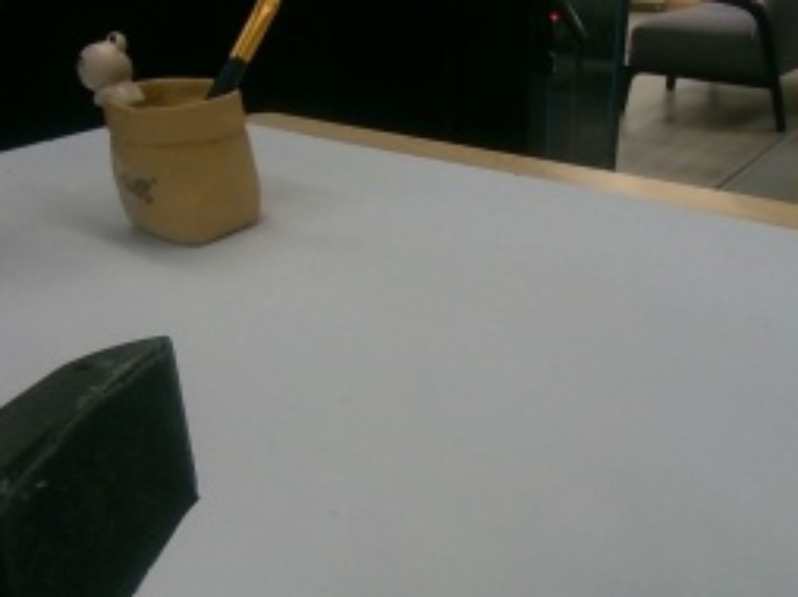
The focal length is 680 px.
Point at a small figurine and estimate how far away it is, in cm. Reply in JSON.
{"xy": [105, 61], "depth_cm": 35.8}
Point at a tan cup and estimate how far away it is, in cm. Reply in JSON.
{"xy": [183, 155], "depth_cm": 36.4}
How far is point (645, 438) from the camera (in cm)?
23.9
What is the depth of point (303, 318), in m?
0.319
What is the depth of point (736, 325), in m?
0.301
